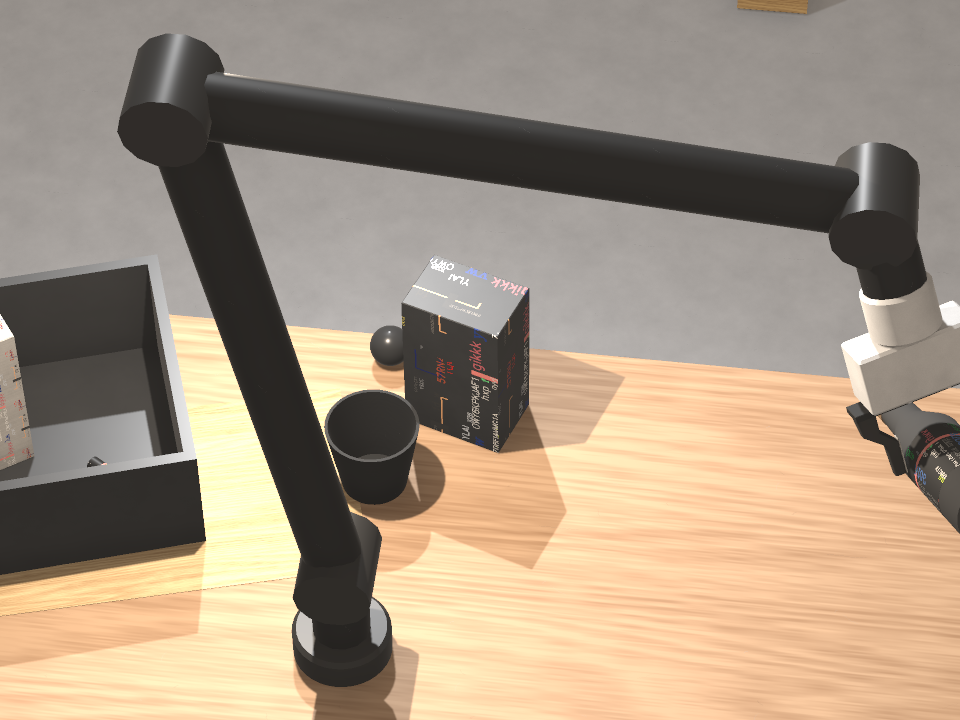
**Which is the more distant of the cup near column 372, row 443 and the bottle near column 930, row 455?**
the cup

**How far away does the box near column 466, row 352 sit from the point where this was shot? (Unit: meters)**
3.07 meters

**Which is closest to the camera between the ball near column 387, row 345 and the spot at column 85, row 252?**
the ball near column 387, row 345

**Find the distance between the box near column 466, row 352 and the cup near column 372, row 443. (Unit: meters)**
0.15 meters

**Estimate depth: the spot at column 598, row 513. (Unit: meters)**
3.11 meters

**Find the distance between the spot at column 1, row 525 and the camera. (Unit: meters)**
3.02 meters

